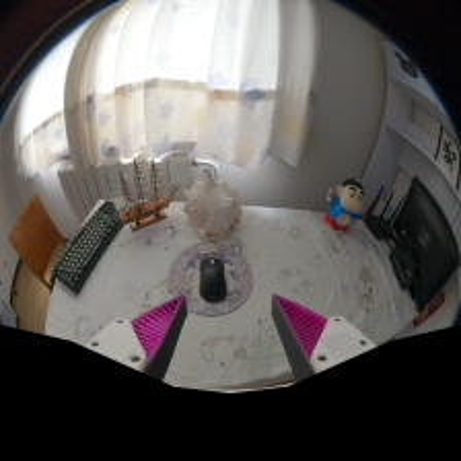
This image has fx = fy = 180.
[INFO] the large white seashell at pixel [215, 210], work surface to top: 145 mm
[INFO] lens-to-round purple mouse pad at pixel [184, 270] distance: 464 mm
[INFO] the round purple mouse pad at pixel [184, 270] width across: 219 mm
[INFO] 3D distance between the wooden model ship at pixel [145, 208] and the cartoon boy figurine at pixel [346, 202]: 688 mm
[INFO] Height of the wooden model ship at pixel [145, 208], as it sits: 175 mm
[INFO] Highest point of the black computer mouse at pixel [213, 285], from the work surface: 26 mm
